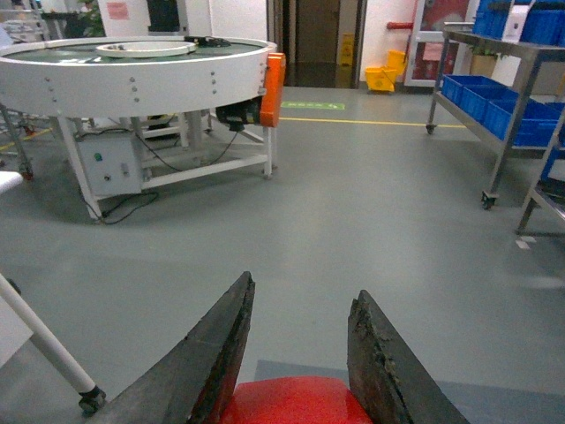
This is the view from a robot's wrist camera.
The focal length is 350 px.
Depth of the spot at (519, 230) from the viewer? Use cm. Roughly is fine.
188 cm.
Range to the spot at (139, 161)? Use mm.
1938 mm.
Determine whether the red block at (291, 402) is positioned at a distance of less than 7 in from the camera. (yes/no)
Yes.
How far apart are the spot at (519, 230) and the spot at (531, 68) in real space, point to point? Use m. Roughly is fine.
0.81 m.
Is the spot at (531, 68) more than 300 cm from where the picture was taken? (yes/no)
No.
